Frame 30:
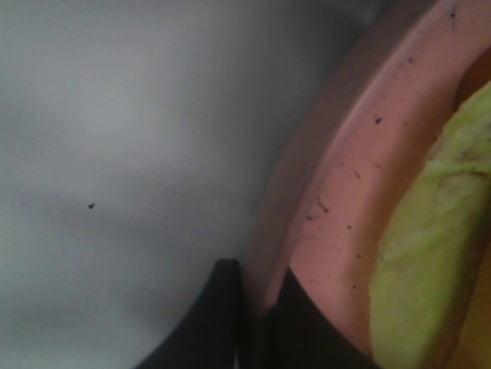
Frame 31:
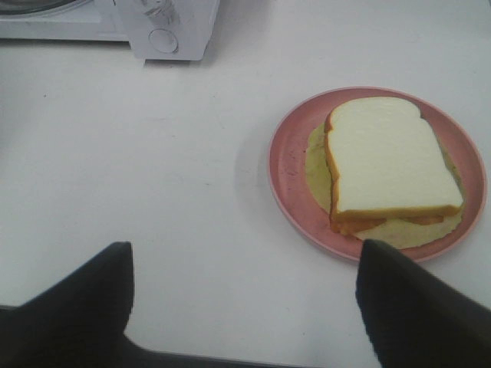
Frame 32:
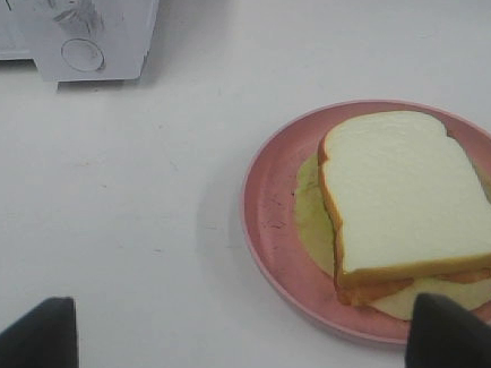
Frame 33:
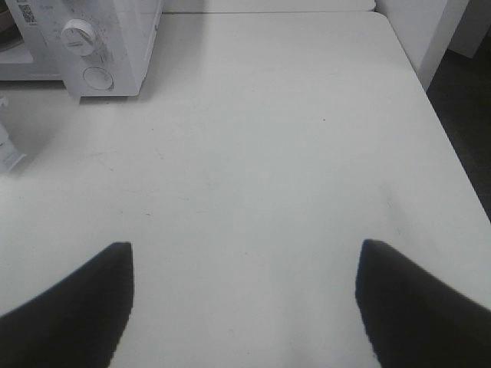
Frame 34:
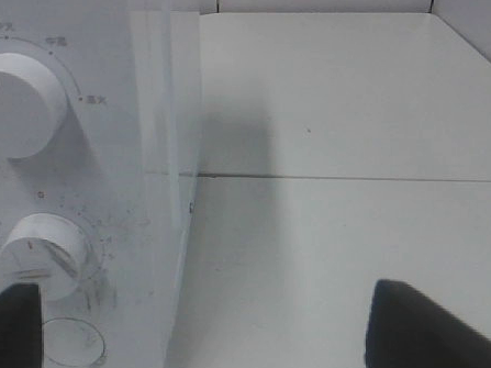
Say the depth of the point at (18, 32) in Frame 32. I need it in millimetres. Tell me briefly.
Maybe 486 mm.
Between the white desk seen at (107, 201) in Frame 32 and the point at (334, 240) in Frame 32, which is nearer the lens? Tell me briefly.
Pretty sure it's the point at (334, 240) in Frame 32.
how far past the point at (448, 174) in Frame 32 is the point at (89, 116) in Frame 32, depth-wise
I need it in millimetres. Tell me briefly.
About 136 mm further away.
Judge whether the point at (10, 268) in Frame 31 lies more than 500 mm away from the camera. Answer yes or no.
no
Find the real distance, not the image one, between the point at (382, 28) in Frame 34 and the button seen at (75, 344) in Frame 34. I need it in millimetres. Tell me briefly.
Just about 828 mm.
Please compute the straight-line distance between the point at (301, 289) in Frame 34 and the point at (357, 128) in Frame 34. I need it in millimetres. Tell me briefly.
approx 275 mm
